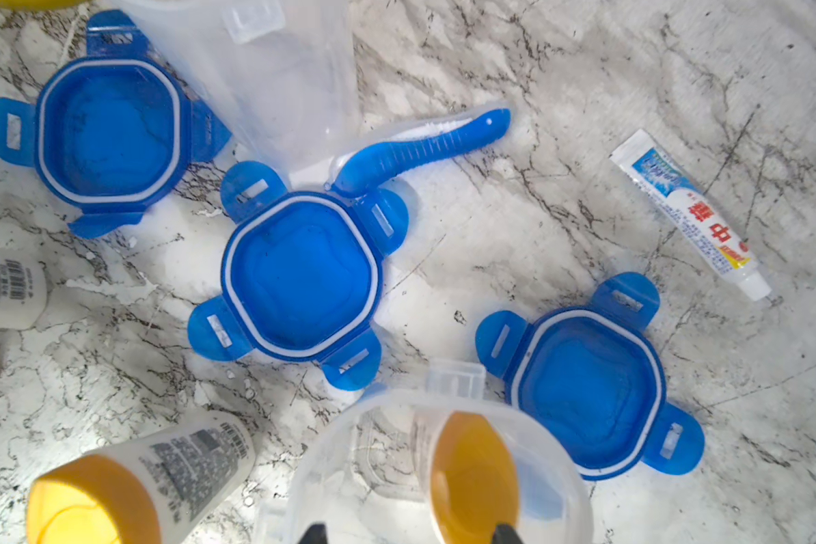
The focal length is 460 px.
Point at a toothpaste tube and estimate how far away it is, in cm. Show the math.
Position in the image: (690, 216)
Edge pixels: (624, 141), (767, 295)
Size in the image = √((767 − 624)² + (295 − 141)²) = 210 px
Real size ≈ 12.0 cm
Depth = focal length × real size ÷ size in the image = 460 × 12.0 ÷ 210 = 26.3 cm
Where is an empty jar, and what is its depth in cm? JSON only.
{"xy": [256, 4], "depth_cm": 12.5}
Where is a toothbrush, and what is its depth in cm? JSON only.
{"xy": [427, 141], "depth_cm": 25.3}
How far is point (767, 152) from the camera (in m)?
0.28
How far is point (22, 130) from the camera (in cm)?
24.9
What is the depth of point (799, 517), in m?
0.26
